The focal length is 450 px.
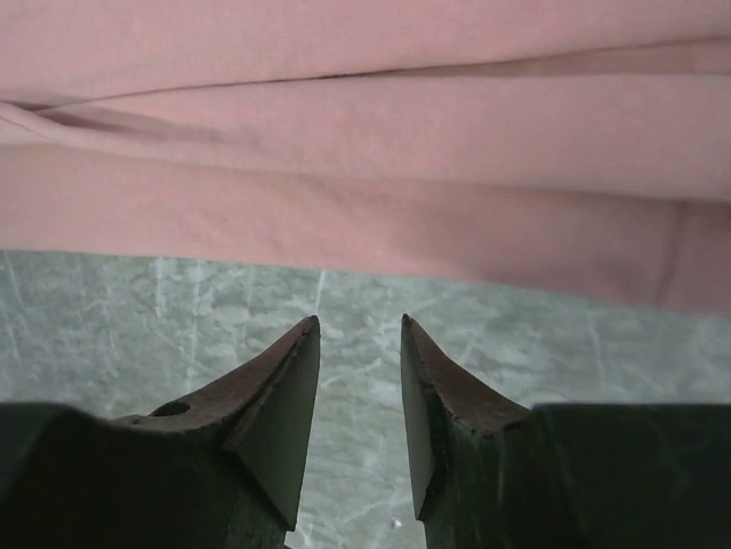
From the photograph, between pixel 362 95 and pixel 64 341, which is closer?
pixel 362 95

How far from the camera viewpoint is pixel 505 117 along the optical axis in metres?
0.142

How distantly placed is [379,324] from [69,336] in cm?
27.8

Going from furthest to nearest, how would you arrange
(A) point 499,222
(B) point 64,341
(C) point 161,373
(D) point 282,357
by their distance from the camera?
(B) point 64,341 > (C) point 161,373 > (A) point 499,222 > (D) point 282,357

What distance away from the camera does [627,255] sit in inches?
6.02

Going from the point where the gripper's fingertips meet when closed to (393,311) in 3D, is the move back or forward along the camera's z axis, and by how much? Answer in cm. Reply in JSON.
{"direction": "forward", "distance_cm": 5.7}

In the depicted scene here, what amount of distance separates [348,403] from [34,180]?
0.229 m

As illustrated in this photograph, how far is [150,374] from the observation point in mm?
321

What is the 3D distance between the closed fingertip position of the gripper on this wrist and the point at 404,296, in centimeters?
5.5

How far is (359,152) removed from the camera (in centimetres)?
15.8

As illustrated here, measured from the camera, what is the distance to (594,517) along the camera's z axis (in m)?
0.029

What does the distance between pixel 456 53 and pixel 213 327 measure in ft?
0.662

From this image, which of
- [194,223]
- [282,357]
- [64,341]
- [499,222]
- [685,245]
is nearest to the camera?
[282,357]

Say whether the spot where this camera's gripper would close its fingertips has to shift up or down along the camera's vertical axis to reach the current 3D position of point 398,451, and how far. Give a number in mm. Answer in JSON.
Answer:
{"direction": "down", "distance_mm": 79}

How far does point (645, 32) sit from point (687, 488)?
13.8 cm

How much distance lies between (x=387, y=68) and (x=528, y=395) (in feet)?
0.474

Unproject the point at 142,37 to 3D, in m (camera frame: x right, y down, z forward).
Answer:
(-0.101, -0.102, 0.193)

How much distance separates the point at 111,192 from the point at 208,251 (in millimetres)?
67

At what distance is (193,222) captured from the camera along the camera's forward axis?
0.228 m

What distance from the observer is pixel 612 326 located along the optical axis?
166mm

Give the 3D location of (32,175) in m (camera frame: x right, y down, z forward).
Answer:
(-0.204, -0.058, 0.265)

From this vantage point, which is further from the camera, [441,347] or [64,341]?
[64,341]

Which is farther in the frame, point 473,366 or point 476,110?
point 473,366

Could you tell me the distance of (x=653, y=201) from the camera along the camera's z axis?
0.140 m

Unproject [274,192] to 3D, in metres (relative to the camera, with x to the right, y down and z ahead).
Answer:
(-0.045, -0.036, 0.204)

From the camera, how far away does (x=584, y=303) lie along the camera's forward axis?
6.59 inches

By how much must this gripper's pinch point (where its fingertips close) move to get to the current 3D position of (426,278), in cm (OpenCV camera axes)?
(2.7, -1.6, 4.2)
